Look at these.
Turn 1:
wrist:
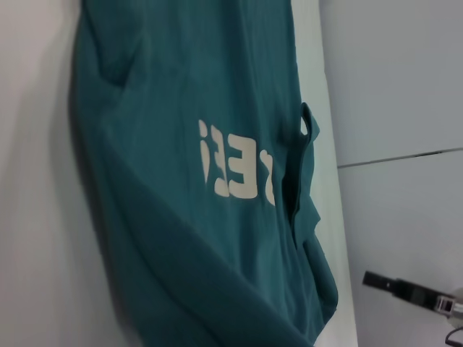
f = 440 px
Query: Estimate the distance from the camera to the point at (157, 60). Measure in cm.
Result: 23.9 cm
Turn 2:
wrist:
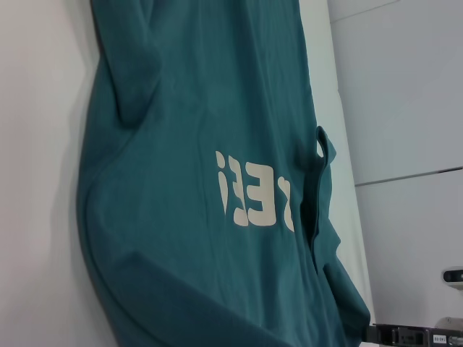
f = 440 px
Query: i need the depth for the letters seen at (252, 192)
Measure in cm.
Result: 37.1 cm
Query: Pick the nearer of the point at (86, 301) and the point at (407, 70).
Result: the point at (86, 301)
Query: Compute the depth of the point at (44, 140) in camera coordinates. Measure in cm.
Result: 18.2 cm
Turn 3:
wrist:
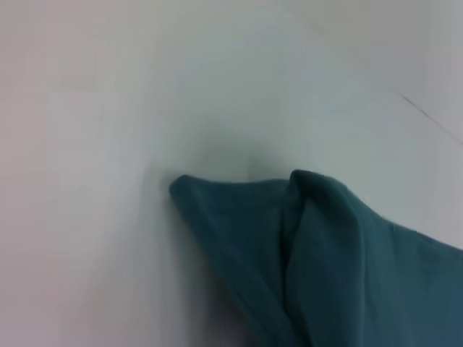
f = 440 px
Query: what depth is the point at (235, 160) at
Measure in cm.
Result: 27.1 cm
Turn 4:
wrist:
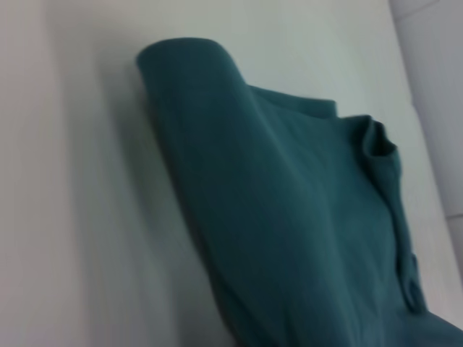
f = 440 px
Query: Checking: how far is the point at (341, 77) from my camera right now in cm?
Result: 46.8 cm
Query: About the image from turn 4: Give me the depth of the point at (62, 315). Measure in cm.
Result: 14.4 cm
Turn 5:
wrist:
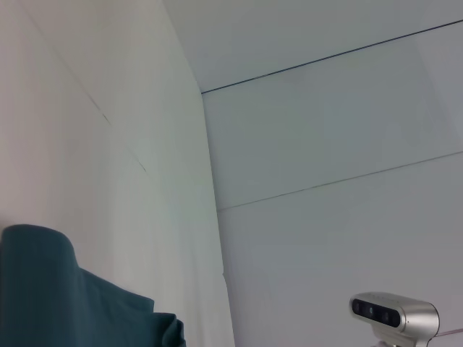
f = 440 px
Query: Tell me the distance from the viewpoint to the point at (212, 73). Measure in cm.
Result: 123.6 cm
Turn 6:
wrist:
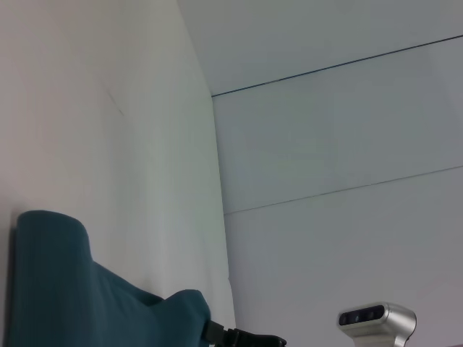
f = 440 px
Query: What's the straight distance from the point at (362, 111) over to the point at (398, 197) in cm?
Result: 25.7 cm
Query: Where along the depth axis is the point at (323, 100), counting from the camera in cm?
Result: 119.9 cm
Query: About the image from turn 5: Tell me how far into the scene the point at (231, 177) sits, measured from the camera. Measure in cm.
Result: 114.8 cm
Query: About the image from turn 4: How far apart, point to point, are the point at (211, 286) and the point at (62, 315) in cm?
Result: 8.1 cm
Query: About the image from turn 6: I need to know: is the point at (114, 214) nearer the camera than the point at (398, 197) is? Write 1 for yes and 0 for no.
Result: 1
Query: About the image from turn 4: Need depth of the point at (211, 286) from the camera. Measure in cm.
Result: 21.0 cm
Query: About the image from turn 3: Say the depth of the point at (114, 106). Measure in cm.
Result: 22.6 cm
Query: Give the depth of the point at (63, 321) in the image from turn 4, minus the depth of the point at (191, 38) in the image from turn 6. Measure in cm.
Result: -97.6 cm
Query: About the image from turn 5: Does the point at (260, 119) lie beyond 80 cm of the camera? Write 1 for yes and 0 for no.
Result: 1
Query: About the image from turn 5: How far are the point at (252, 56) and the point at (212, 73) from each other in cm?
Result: 11.7 cm
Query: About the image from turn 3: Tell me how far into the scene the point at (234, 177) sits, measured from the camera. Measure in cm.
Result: 26.6 cm
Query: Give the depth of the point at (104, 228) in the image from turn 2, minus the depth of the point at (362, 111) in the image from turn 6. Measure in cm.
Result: -96.7 cm
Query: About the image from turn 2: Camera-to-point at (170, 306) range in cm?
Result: 20.3 cm
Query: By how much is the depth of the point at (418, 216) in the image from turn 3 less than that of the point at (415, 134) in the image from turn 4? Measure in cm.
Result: 31.8 cm
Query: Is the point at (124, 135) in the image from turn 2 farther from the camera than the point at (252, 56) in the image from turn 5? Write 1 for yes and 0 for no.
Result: 0
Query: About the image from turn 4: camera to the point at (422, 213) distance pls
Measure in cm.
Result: 60.2 cm
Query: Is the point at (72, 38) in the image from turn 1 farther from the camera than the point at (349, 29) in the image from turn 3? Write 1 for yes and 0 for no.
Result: 0
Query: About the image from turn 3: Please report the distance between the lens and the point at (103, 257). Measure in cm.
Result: 19.9 cm
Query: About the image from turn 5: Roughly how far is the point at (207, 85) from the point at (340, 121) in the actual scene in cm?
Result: 39.0 cm
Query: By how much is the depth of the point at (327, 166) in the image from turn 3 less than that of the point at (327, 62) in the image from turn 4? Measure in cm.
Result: 12.0 cm
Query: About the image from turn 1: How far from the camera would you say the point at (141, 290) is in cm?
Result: 21.7 cm
